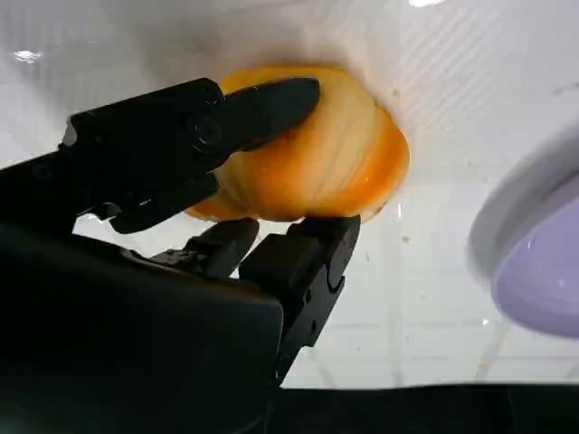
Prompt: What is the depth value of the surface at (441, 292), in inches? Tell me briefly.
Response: Along the camera's viewing axis, the surface at (441, 292) is 9.8 inches out.

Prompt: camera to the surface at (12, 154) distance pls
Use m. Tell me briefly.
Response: From where the picture was taken, the surface at (12, 154) is about 0.186 metres away.

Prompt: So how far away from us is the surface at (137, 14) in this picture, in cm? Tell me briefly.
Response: The camera sees the surface at (137, 14) at a depth of 12.6 centimetres.

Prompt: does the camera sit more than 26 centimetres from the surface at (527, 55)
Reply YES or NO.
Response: NO.

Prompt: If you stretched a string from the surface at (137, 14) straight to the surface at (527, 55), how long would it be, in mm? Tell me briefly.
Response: A string stretched from the surface at (137, 14) to the surface at (527, 55) would measure 139 millimetres.

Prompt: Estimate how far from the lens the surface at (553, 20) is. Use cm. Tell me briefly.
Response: Along the camera's viewing axis, the surface at (553, 20) is 11.4 centimetres out.

